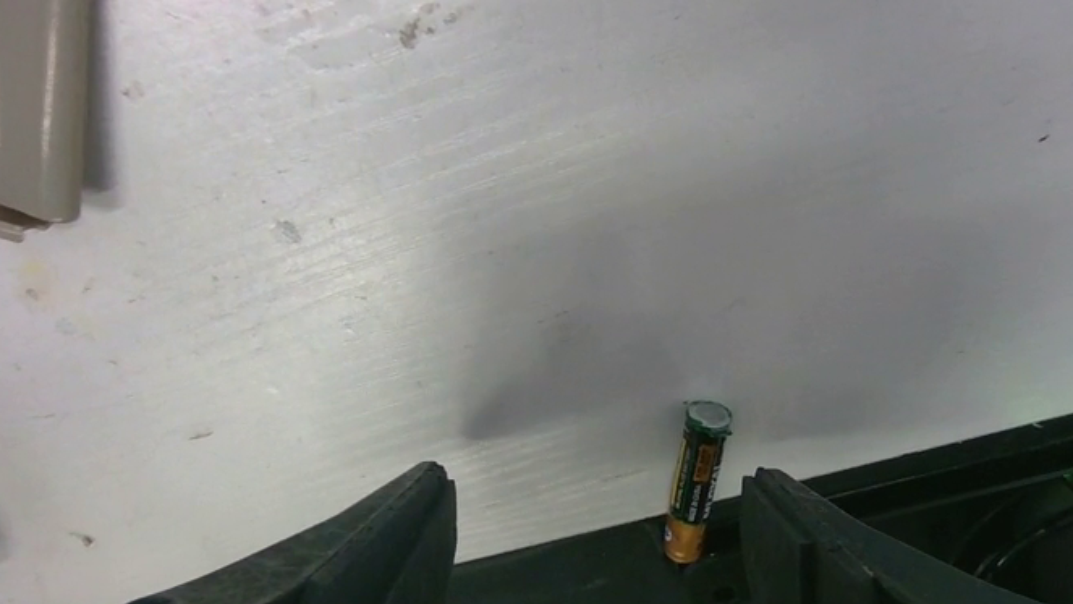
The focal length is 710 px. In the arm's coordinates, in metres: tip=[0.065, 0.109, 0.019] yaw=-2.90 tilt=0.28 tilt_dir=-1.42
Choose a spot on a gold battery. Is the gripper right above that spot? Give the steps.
Gold battery: pixel (698, 481)
Where the gripper would land: (596, 432)
Error right in the picture ≈ 0.024 m
Error up in the picture ≈ -0.009 m
Picture right, in the arm's axes = (cos(yaw), sin(yaw)) = (cos(-2.90), sin(-2.90)) = (-0.971, -0.239)
Picture up, in the arm's axes = (-sin(yaw), cos(yaw)) = (0.239, -0.971)
Move = error right × picture right + error up × picture up = 0.024 × (-0.971, -0.239) + (-0.009) × (0.239, -0.971) = (-0.025, 0.003) m
Goal = tip + move = (0.065, 0.109) + (-0.025, 0.003) = (0.040, 0.112) m
Distance to move = √((-0.025)² + 0.003²) = 0.025 m
Lined up (within 0.02 m)? 0.025 ≥ 0.02, so no
